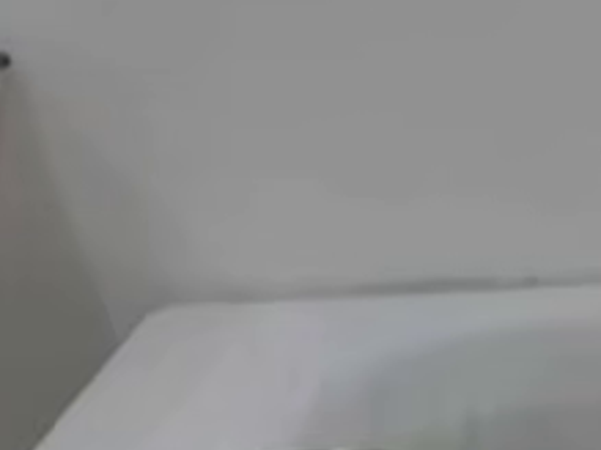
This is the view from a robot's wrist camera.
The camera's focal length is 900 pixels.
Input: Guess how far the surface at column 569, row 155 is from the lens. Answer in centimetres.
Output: 69.9 cm
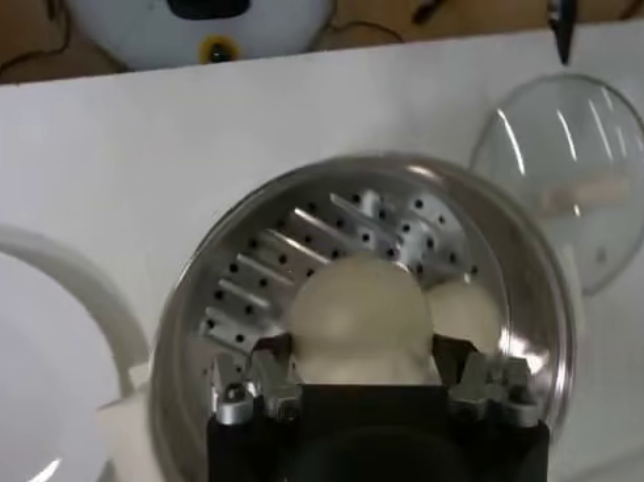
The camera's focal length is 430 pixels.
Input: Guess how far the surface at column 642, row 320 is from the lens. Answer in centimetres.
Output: 57.3 cm
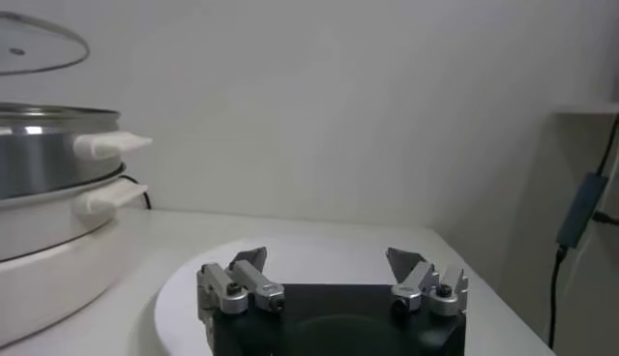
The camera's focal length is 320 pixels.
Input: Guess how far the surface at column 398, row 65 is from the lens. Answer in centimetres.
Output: 64.1 cm
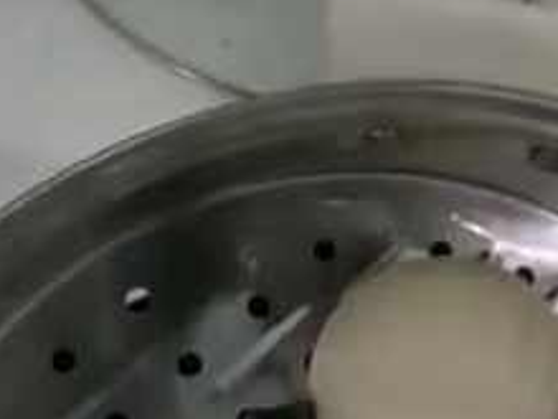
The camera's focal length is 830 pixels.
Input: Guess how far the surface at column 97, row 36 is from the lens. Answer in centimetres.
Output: 41.0 cm
